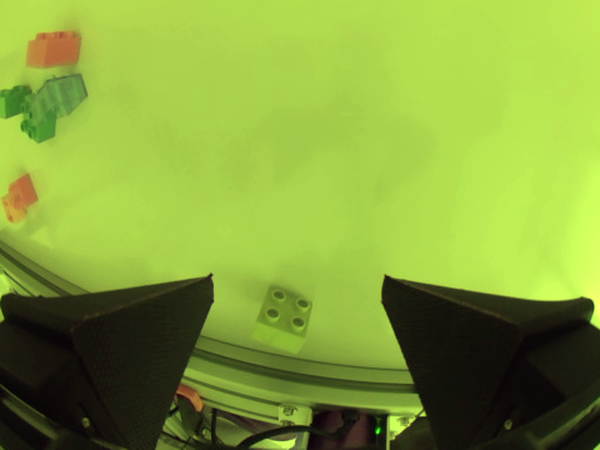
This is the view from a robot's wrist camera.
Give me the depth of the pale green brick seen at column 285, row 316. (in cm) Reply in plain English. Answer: That's 16.8 centimeters.
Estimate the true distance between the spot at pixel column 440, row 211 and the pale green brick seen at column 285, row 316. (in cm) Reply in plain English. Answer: approx 10.8 centimeters
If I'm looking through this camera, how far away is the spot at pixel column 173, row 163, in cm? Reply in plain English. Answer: Estimated at 15.2 centimeters.
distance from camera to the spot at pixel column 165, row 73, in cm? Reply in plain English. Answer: It's about 12.4 centimeters away.
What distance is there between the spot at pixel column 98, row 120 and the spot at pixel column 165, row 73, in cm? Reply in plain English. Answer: The distance is about 6.7 centimeters.
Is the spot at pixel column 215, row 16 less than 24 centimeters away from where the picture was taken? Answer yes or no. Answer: yes
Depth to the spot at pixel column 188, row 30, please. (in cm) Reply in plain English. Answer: 11.1 centimeters.
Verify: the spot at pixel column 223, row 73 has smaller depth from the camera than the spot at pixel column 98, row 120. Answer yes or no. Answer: yes
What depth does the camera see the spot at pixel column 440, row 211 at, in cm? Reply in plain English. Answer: Roughly 13.8 centimeters.
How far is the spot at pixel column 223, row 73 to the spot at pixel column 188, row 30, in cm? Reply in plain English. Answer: Around 3.2 centimeters.
